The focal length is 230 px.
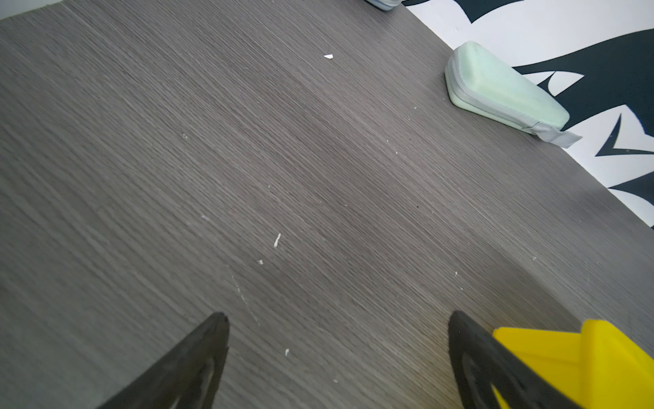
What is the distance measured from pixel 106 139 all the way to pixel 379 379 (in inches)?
9.47

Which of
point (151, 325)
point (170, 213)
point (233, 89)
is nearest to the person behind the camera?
point (151, 325)

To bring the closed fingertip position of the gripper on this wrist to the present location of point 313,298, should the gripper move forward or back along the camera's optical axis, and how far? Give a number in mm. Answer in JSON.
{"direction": "forward", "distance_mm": 68}

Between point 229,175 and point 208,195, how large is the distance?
2.0 centimetres

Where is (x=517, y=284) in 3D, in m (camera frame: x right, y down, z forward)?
(0.190, 0.081, 0.232)

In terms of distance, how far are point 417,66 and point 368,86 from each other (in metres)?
0.106

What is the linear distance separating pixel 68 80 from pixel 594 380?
0.373 metres

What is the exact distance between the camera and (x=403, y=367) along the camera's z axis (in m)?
0.165

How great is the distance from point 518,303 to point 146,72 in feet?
1.255

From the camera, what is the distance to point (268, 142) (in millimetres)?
195

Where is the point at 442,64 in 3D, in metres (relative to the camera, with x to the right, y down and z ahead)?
(0.171, -0.191, 0.348)

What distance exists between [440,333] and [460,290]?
4.3cm

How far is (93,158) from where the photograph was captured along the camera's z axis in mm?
148

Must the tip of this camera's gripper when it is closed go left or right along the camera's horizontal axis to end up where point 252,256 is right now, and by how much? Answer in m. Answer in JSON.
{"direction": "left", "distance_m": 0.053}

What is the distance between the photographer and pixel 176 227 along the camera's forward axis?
149 mm

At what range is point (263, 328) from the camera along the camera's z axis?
0.145m

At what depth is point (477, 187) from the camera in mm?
266

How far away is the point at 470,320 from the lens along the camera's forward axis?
8.5 centimetres

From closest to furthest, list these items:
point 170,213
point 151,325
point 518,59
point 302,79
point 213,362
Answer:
point 213,362 → point 151,325 → point 170,213 → point 302,79 → point 518,59

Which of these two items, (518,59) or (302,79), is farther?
(518,59)

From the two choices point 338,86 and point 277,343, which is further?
point 338,86

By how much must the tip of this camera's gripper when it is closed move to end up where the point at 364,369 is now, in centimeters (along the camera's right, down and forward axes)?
(2.4, 5.8, 6.2)

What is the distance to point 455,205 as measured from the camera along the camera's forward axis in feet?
0.794

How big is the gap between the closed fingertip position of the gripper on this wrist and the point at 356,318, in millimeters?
81

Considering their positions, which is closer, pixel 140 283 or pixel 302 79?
pixel 140 283

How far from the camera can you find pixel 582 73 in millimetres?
335

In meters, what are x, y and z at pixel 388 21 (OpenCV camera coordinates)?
(0.086, -0.246, 0.339)
